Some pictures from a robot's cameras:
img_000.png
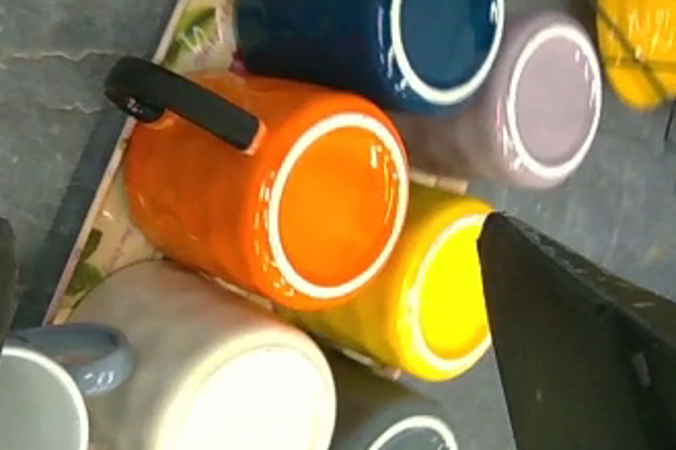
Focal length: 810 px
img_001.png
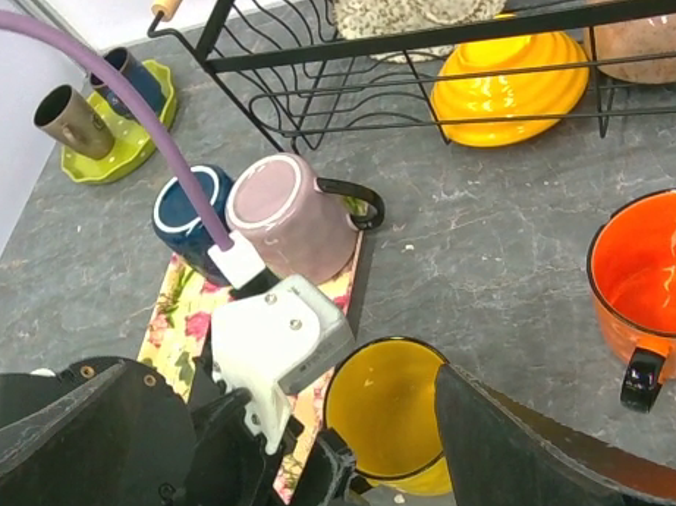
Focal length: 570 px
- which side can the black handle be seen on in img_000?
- Left.
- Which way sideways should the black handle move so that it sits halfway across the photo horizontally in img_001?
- Left.
